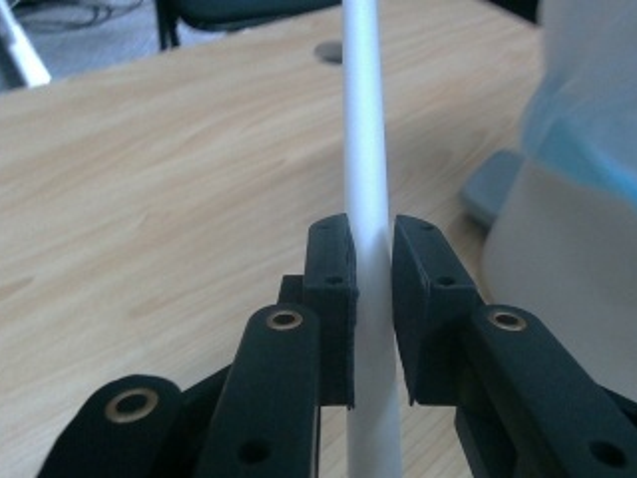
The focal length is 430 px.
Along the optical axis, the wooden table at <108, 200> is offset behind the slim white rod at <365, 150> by 165 mm.
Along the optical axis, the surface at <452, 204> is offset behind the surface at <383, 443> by 215 mm.
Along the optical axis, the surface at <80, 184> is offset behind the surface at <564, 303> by 86 mm.
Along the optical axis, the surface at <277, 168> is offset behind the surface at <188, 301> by 74 mm.
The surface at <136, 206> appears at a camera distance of 283 mm.
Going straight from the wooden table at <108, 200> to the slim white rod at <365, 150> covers 223 mm.
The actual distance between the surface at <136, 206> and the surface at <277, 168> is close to 99 mm.
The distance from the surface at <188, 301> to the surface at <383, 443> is 175 mm.
